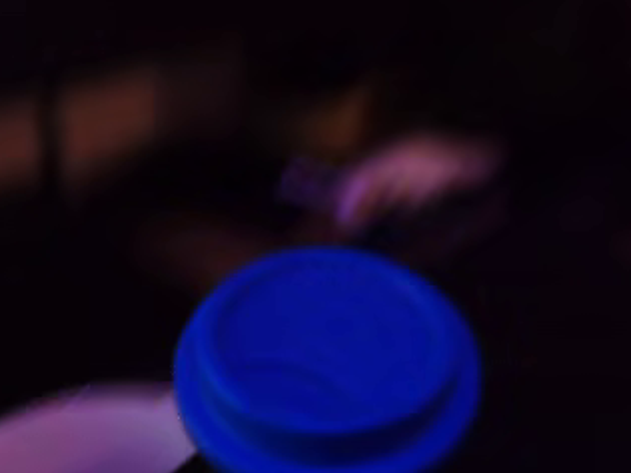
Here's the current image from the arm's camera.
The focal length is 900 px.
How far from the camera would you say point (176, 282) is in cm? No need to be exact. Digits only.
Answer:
40
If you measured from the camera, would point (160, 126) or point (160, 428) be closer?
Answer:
point (160, 428)
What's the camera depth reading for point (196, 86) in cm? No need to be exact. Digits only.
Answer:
51
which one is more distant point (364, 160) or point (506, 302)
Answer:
point (364, 160)
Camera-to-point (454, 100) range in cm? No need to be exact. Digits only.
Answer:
54
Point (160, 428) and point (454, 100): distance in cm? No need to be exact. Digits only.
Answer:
37
